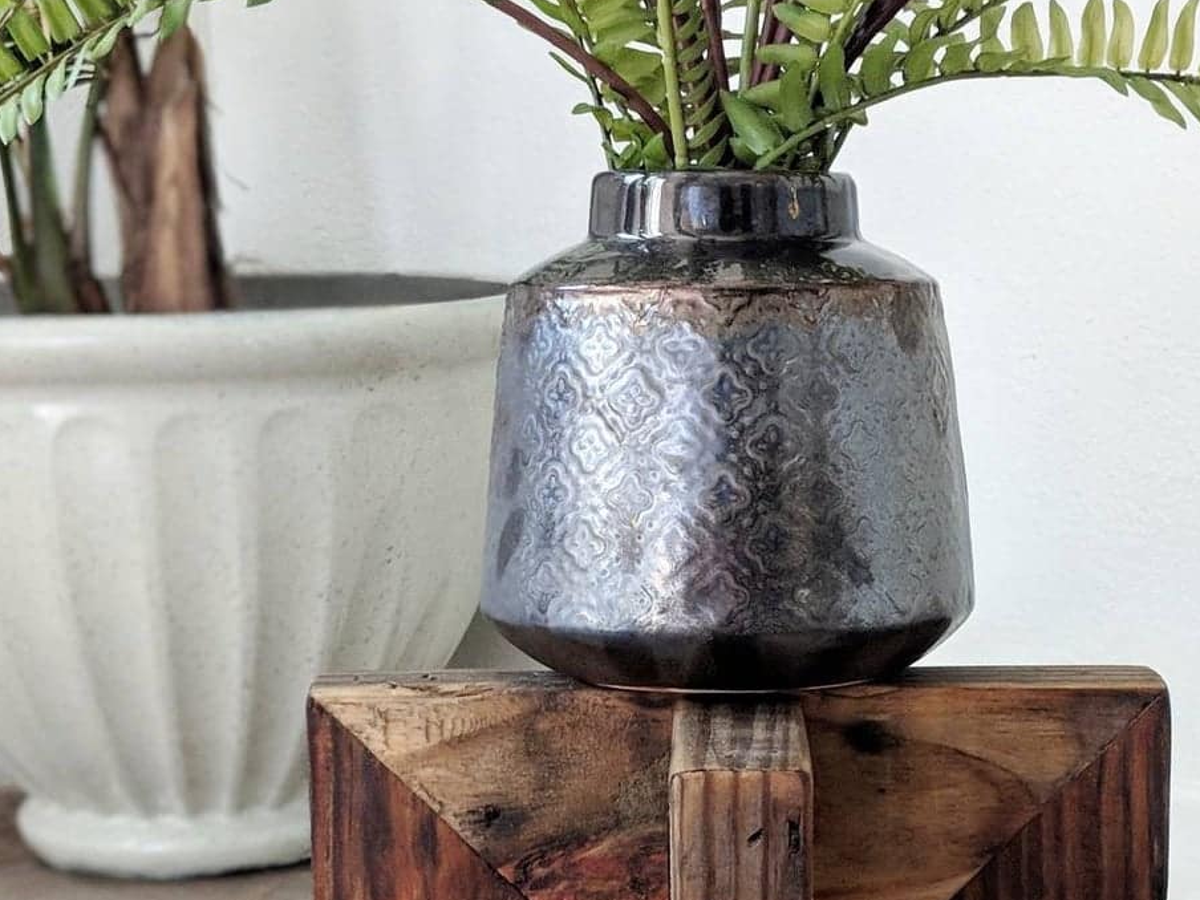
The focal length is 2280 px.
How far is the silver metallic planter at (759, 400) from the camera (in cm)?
79.6
